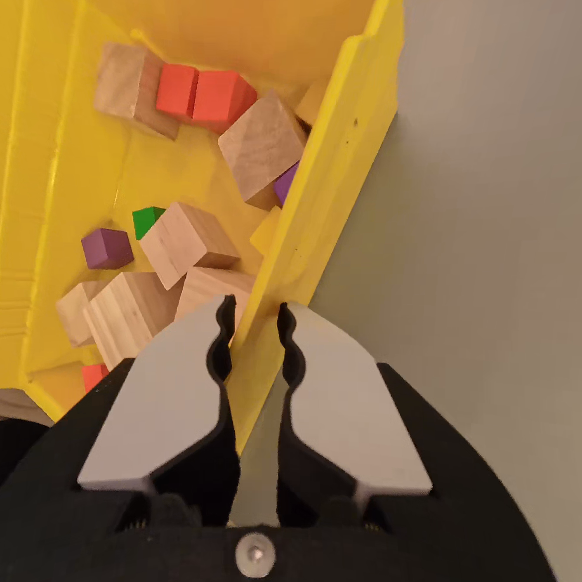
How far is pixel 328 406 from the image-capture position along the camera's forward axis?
7.8cm

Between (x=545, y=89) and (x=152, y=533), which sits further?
(x=545, y=89)

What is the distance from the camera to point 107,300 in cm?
19.3

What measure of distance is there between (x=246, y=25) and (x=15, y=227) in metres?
0.177

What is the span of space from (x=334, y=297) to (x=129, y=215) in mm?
164

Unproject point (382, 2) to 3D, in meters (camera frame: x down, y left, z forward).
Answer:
(-0.078, -0.024, 0.104)

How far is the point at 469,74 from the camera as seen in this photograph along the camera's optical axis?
0.583 ft

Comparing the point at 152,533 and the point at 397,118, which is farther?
the point at 397,118

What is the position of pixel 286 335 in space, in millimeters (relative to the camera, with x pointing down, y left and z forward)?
(16, 2, 114)

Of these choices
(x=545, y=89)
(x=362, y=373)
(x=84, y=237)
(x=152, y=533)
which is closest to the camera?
(x=152, y=533)

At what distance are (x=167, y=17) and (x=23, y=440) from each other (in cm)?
39.5

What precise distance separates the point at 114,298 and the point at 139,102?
4.47 inches

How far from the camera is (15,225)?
199mm

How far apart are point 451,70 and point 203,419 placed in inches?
7.70

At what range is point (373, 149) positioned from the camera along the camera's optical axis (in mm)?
169

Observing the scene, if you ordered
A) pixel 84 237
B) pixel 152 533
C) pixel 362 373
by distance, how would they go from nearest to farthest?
pixel 152 533 → pixel 362 373 → pixel 84 237

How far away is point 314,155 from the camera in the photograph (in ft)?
0.350

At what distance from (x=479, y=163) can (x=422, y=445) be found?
0.495ft

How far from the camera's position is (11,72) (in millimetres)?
177

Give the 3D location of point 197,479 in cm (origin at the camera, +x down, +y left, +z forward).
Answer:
(3.9, 1.9, 6.3)

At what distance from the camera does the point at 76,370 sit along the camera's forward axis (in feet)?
0.828

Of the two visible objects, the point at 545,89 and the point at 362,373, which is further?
the point at 545,89

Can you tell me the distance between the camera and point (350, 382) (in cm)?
8.6
